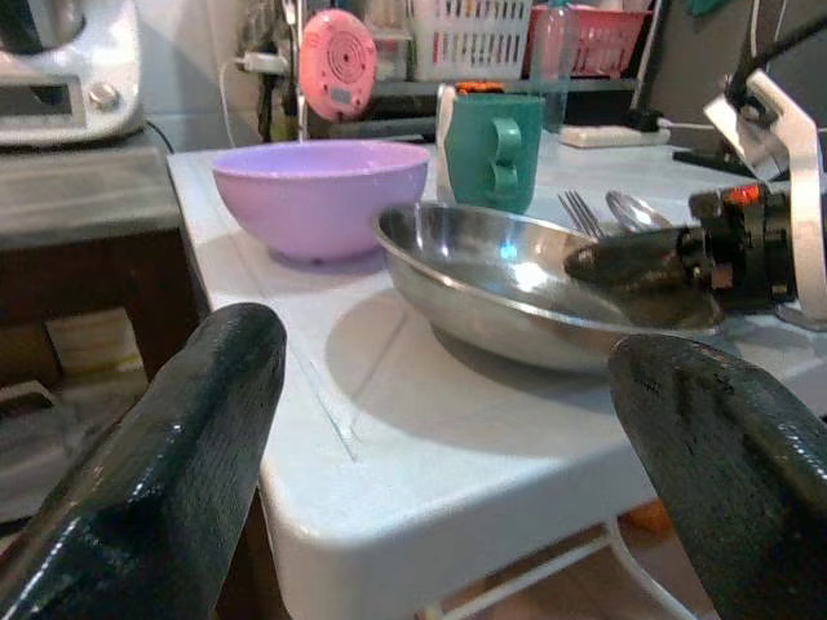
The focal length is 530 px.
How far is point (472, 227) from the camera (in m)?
0.309
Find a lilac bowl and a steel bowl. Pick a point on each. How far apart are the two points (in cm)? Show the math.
Lilac bowl: at (308, 199), depth ≈ 29.4 cm
Steel bowl: at (481, 270), depth ≈ 29.8 cm
Offset in the image plane ≈ 10.5 cm
Depth offset = 29.8 - 29.4 = 0.4 cm
Total distance = √(offset in the image plane² + depth offset²) = √(10.5² + 0.4²) = 10.5 cm
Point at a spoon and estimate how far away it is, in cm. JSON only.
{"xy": [629, 209], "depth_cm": 40.4}
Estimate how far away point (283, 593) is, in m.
0.183
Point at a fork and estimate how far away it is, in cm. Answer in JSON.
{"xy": [582, 213], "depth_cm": 39.7}
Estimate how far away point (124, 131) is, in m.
0.781
